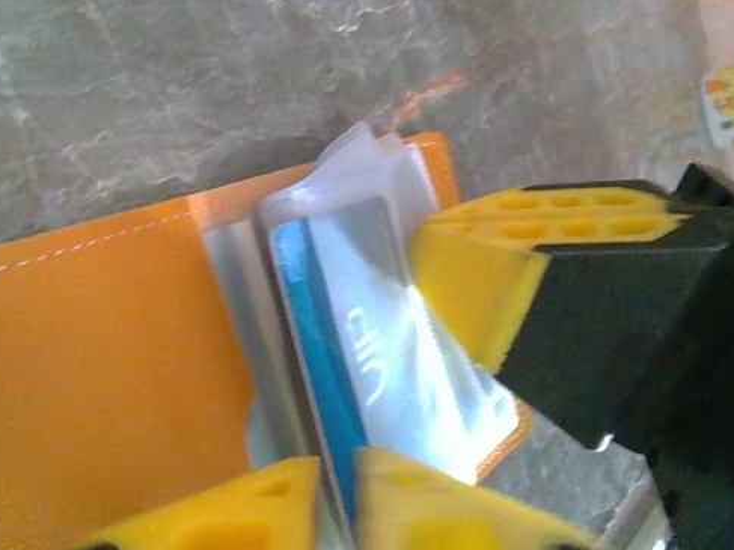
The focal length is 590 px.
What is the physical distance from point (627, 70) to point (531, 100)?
0.537 feet

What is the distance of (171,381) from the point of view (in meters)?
0.108

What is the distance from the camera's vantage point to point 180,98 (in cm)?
12.0

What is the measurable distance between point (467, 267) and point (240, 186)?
57 mm

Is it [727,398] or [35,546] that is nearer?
[35,546]

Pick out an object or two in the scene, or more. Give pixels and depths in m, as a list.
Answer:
- light blue credit card [379,336]: 0.138 m
- tan-orange card holder [55,351]: 0.093 m

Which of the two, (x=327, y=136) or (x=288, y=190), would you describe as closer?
(x=288, y=190)

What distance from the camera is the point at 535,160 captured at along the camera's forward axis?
0.254m

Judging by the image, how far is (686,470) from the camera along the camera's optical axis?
0.143 m

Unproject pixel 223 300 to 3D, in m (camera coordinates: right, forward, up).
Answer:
(-0.029, 0.120, -0.005)

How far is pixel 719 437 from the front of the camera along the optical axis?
0.139 metres

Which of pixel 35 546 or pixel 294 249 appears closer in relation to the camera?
pixel 35 546

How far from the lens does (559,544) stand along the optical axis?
65mm

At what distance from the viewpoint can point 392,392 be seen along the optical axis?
0.140 m

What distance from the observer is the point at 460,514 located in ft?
0.237

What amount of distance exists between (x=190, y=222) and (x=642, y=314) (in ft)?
0.325

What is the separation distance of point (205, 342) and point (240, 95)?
5.7 cm

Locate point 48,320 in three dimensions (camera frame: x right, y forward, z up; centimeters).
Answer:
(-5.2, 9.3, -0.7)
